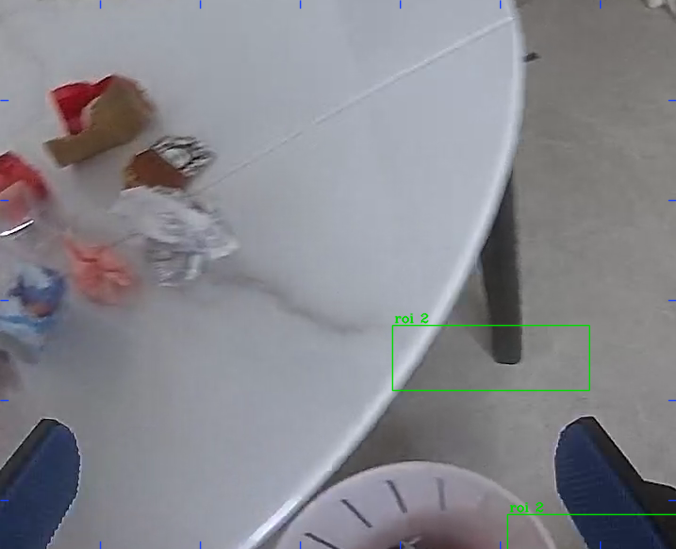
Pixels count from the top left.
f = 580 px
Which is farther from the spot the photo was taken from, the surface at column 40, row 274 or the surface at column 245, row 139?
The surface at column 245, row 139
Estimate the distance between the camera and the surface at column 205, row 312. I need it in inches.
13.4 inches
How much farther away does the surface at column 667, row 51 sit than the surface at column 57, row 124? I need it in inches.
34.8 inches
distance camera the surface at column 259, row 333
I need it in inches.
12.8 inches
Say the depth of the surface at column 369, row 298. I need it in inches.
12.6 inches
